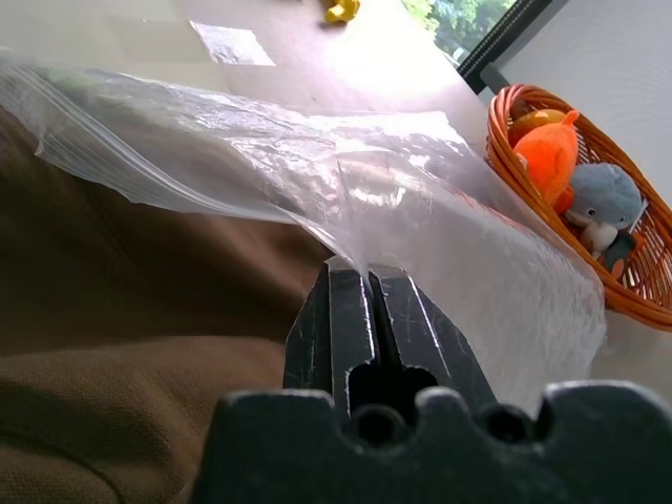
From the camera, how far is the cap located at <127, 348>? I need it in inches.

5.3

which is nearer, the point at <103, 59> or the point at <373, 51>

point at <103, 59>

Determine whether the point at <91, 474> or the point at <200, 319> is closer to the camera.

point at <91, 474>

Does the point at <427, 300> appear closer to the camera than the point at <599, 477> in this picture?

no

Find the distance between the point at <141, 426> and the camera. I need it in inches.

4.5

